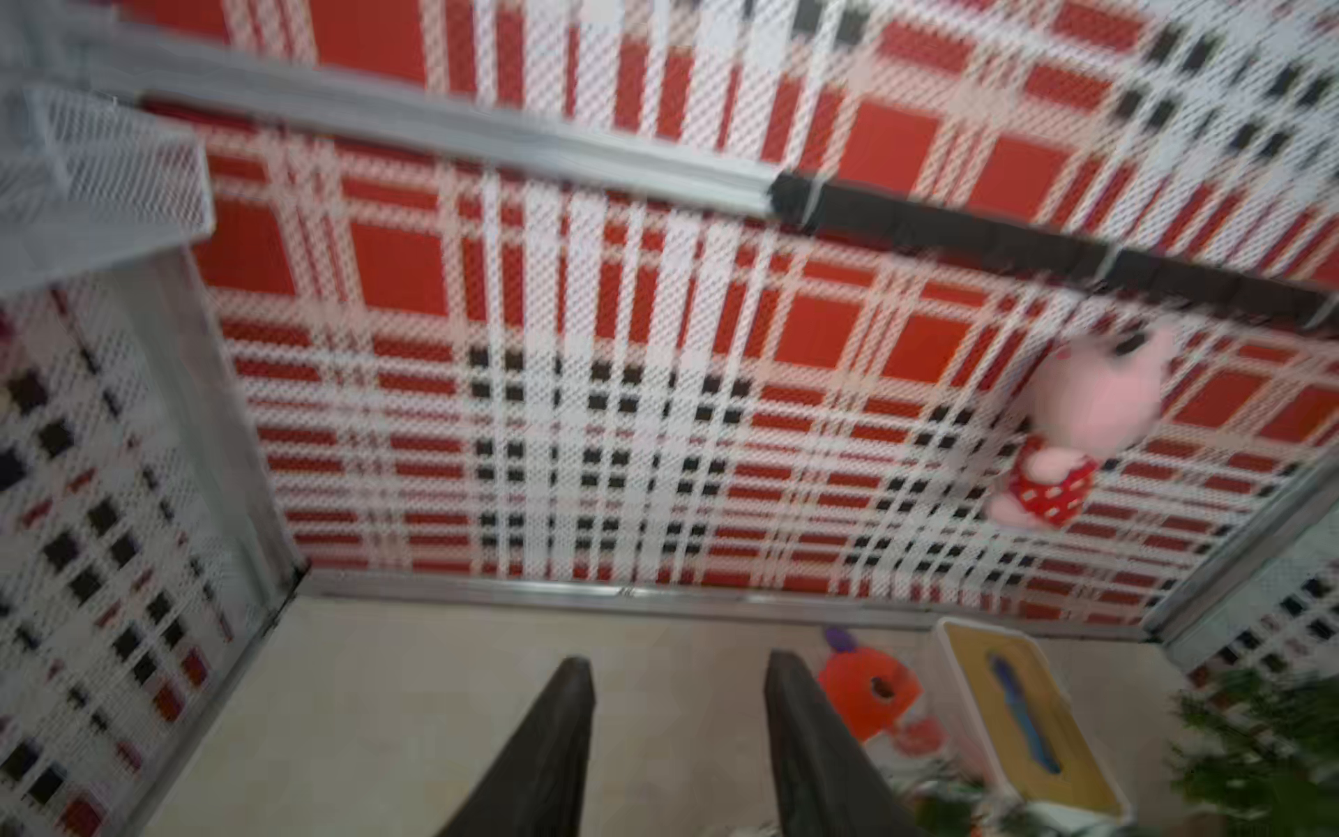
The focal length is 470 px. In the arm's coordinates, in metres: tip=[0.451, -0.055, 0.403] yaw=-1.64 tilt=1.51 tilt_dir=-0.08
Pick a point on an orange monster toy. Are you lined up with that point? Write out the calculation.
Orange monster toy: pixel (872, 687)
Spot straight below the gripper: below the picture
Error right in the picture ≈ 0.241 m
Error up in the picture ≈ 0.198 m
Picture right, in the arm's axes = (cos(yaw), sin(yaw)) = (cos(-1.64), sin(-1.64)) = (-0.069, -0.998)
Picture up, in the arm's axes = (-sin(yaw), cos(yaw)) = (0.998, -0.069)
Move = error right × picture right + error up × picture up = 0.241 × (-0.069, -0.998) + 0.198 × (0.998, -0.069) = (0.181, -0.254) m
Target = tip + move = (0.451, -0.055) + (0.181, -0.254) = (0.632, -0.309) m
Length of the move = √(0.181² + (-0.254)²) = 0.312 m
Lined up (within 0.02 m)? 0.312 ≥ 0.02, so no
